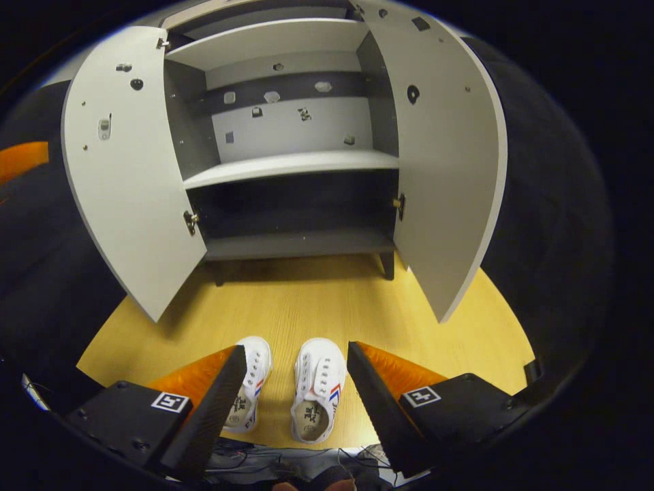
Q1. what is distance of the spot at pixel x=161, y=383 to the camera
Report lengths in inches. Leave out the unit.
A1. 2.6

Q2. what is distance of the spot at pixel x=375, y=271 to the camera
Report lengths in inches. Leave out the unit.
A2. 23.2

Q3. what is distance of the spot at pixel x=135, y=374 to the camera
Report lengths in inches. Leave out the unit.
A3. 10.1

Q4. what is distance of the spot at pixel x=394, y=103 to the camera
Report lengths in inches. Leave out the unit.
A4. 14.1

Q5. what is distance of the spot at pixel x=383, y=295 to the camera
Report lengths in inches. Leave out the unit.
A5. 20.0

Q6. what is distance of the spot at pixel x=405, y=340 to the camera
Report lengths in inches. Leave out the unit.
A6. 15.4

